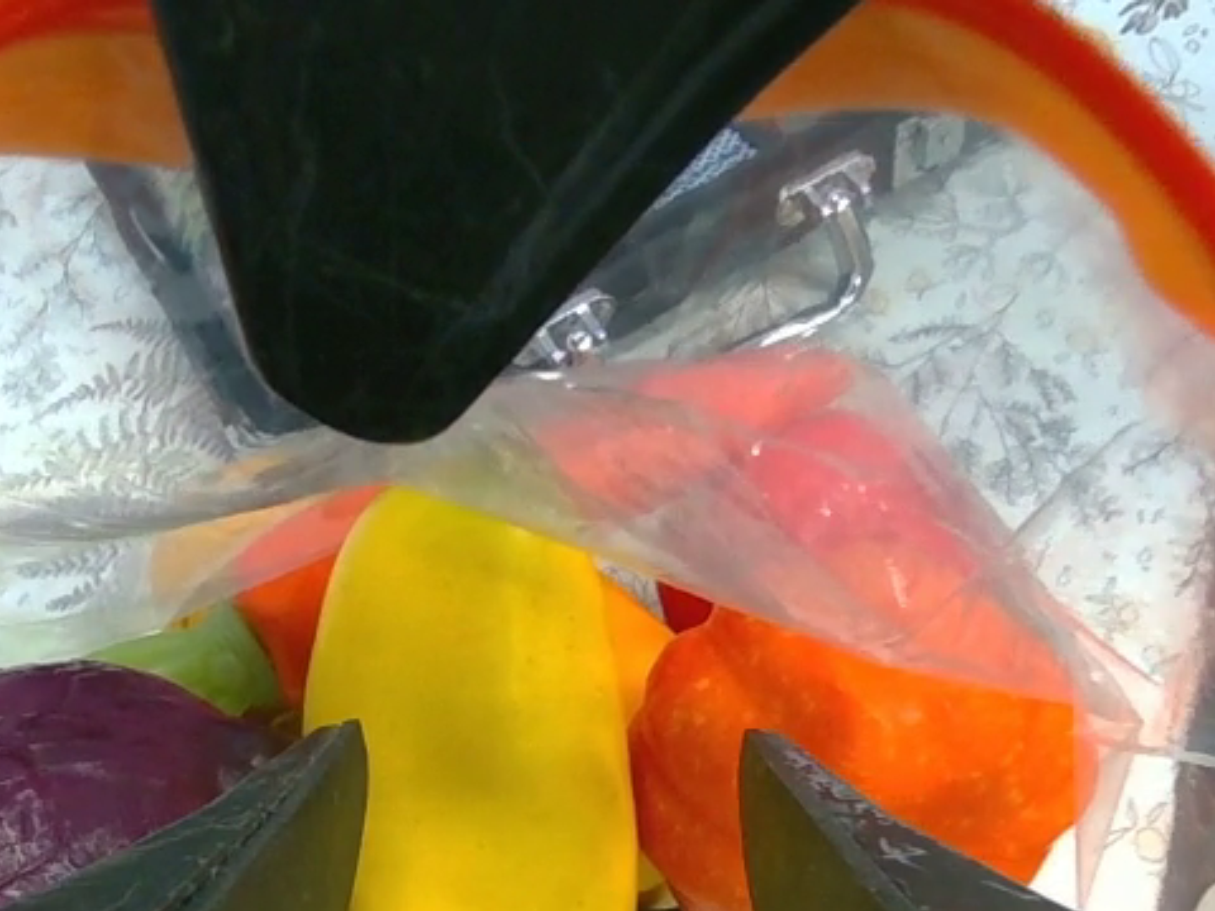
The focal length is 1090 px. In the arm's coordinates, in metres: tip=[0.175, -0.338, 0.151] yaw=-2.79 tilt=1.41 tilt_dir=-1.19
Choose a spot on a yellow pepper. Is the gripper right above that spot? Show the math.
Yellow pepper: at (464, 656)
Where the gripper would land: (570, 815)
Error right in the picture: about -0.015 m
Error up in the picture: about 0.021 m
Picture right, in the arm's axes = (cos(yaw), sin(yaw)) = (cos(-2.79), sin(-2.79)) = (-0.939, -0.344)
Picture up, in the arm's axes = (-sin(yaw), cos(yaw)) = (0.344, -0.939)
Move = error right * picture right + error up * picture up = -0.015 * (-0.939, -0.344) + 0.021 * (0.344, -0.939) = (0.021, -0.015) m
New position = tip + move = (0.175, -0.338) + (0.021, -0.015) = (0.196, -0.353) m
Distance to move = sqrt(0.021^2 + (-0.015)^2) = 0.026 m
Lined up (within 0.02 m)? 0.026 >= 0.02, so no
